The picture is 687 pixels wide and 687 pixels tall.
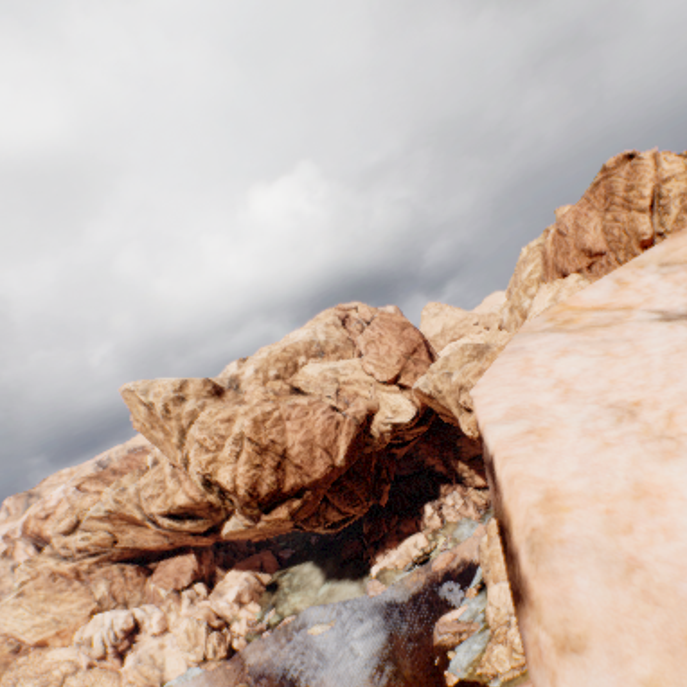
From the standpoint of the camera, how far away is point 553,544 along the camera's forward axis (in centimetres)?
466

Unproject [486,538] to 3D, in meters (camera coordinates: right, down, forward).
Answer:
(16.73, 22.95, 64.24)

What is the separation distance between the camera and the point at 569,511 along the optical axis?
4.83 meters

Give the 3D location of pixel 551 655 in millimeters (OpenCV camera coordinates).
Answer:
(1647, 2480, 4244)

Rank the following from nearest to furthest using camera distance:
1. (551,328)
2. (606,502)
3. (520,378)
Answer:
1. (606,502)
2. (520,378)
3. (551,328)

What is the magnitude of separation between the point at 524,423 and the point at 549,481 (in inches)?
39.7

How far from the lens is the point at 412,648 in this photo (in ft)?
202

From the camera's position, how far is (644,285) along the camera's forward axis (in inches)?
312

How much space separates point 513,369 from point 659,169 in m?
64.4

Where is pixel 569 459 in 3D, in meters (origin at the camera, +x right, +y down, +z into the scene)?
(2.17, 1.13, 5.33)

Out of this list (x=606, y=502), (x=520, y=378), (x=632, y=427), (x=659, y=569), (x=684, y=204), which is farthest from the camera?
(x=684, y=204)

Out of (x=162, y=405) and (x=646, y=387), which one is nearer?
(x=646, y=387)

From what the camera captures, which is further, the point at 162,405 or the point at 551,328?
the point at 162,405

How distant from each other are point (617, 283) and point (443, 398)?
66728mm

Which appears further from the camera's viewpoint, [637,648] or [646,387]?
[646,387]

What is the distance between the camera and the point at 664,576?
4.16m

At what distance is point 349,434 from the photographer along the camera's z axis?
3048 inches

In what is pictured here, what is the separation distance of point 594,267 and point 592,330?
64.4m

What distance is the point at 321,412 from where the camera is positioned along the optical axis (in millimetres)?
78122

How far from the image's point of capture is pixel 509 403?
6.50 metres

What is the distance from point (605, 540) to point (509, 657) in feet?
169

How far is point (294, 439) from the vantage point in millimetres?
75093

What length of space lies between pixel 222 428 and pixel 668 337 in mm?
73501
